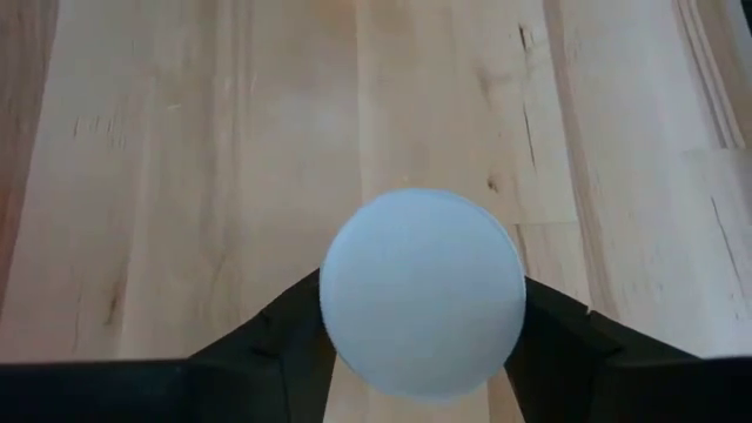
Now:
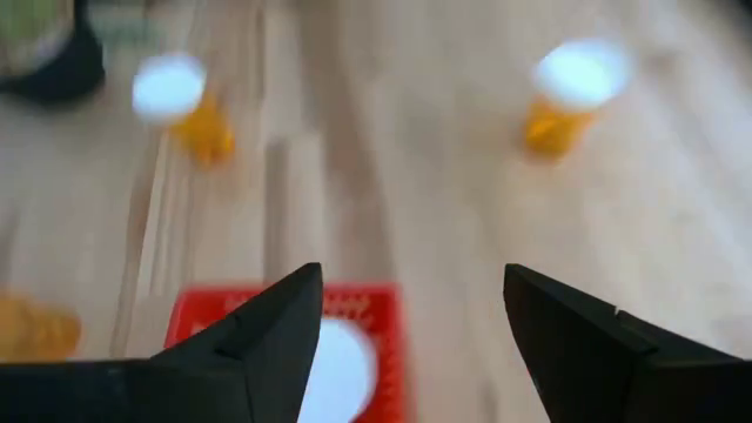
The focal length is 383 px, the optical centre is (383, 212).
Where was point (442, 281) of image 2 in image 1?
[104, 128]
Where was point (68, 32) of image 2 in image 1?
out of view
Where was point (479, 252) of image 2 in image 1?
[174, 93]
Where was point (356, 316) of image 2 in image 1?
out of view
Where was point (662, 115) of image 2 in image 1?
out of view
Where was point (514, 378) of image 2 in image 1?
[157, 273]
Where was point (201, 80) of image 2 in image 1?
out of view
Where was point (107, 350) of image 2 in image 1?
out of view
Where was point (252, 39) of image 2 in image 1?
out of view
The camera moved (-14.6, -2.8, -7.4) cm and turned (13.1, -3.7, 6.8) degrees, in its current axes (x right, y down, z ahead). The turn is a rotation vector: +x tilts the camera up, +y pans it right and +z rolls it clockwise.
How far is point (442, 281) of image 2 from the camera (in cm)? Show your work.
In image 1: (104, 128)
Lens distortion: small
Corrected for the turn = (104, 128) rotated by (-13.1, 3.7, -6.8) degrees = (141, 248)
Shift in x = 141 − 442 = -301 px
Pixels from centre = 141 − 383 = -242 px
Depth = (focal length × move right − pixels from centre × move ahead) ÷ shift = (383 × (-14.6) − (-242) × (-7.4)) ÷ (-301) = (-5591.8 − 1790.8) ÷ (-301) = -7382.6 ÷ (-301) = 24.5 cm
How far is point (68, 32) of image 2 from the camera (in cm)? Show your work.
In image 1: out of view, so can't triangulate
Depth by eye ≈ 29.1 cm
